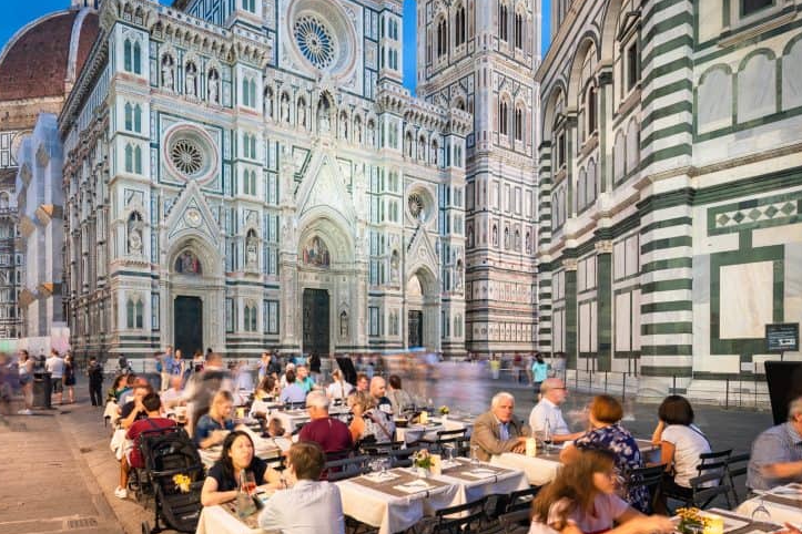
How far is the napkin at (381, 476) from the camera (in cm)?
535.2
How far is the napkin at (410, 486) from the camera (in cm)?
498.8
